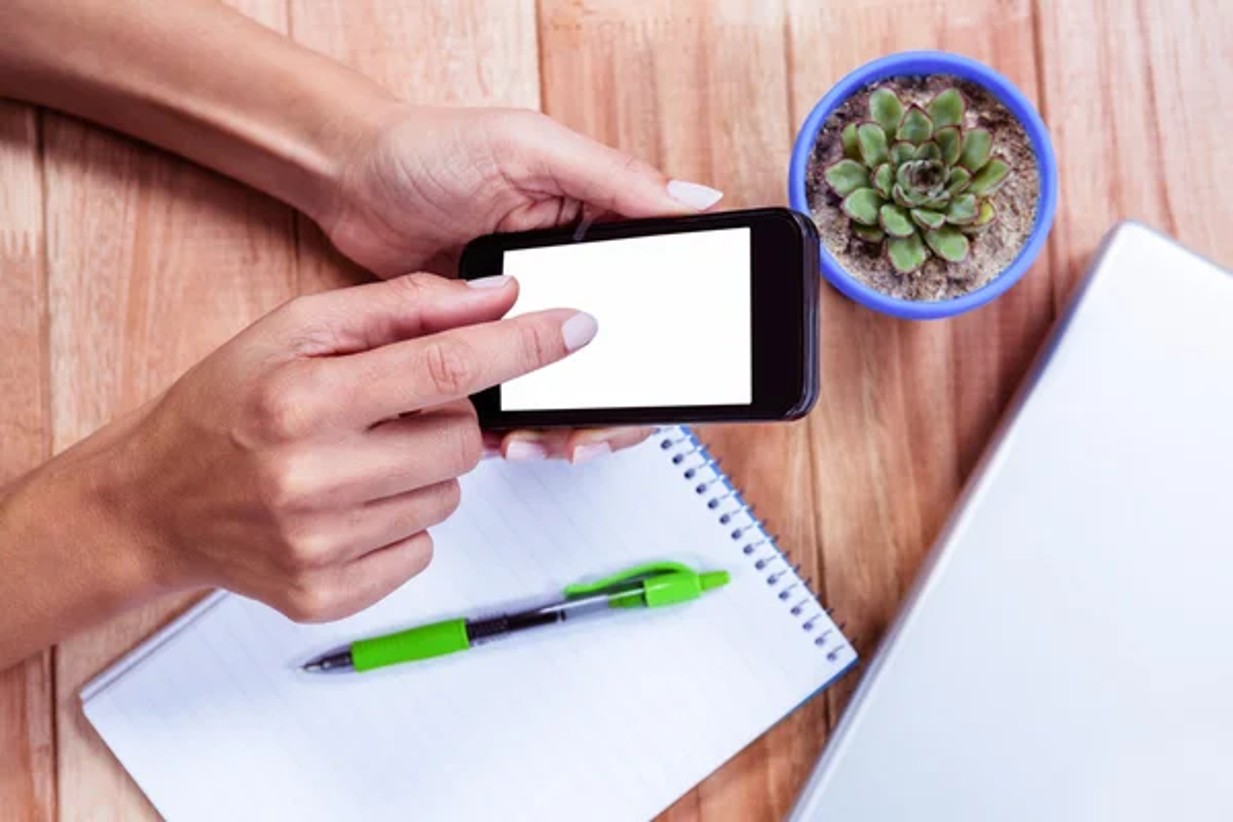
Question: So is the blue ceramic pot further from the camera than 1100 millimetres, would you say?
Answer: No.

Question: i need the depth for the green pen
Spell it out.
Answer: Five hundred fifty-three millimetres.

Question: How far is the blue ceramic pot at x=917, y=70 from the smartphone at x=662, y=319? Spell it out.
Answer: One hundred twenty-one millimetres.

Question: Give me the range from the camera to the smartphone. Spell it out.
Answer: Four hundred ninety-one millimetres.

Question: How far is the pen clip from me, looking through this camera? Spell it out.
Answer: Five hundred fifty-eight millimetres.

Question: Roughly how far is the pen clip at x=625, y=578 from the green pen at x=506, y=625 in the actual scene? Spell it out.
Answer: Forty-four millimetres.

Question: Distance of the point at x=403, y=654 from the lens? Spell it out.
Answer: Five hundred fifty-four millimetres.

